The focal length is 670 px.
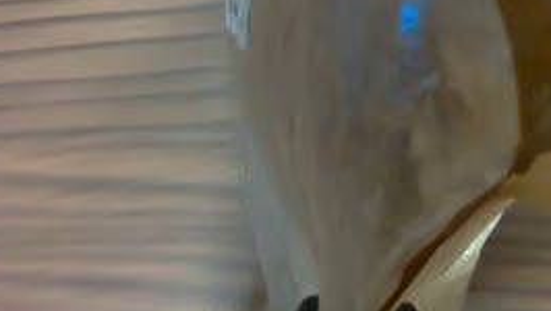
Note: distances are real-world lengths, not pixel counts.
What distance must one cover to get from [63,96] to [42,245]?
0.045 meters

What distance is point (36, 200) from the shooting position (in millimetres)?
203

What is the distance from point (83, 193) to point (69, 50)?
1.59 inches

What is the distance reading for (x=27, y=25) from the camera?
0.618 ft

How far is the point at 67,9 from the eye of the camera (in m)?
0.185

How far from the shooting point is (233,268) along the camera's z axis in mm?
201

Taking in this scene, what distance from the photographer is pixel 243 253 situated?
0.199 m

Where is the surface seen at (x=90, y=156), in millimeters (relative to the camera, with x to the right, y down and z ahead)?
(-50, 0, 197)

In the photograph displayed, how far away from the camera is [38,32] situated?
0.618 feet

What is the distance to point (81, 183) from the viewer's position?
0.654ft

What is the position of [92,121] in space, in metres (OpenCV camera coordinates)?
(-0.049, -0.010, 0.194)

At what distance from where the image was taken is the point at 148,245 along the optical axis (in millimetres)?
202

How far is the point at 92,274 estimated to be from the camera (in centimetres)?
20.7

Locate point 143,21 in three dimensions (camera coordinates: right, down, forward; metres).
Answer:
(-0.034, -0.036, 0.183)
